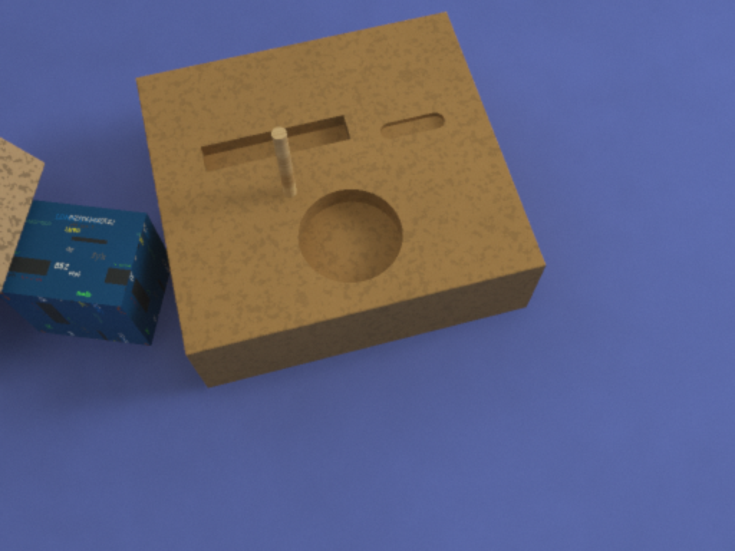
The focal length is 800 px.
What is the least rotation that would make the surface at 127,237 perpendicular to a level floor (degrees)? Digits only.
90
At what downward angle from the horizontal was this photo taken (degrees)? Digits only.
66
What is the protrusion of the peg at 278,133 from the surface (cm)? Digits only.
5
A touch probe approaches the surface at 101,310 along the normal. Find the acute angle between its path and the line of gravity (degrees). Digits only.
89
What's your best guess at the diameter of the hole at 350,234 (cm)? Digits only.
5
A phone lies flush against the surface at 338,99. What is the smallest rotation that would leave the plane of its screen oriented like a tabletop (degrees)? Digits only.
0
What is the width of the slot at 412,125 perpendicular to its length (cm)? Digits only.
1
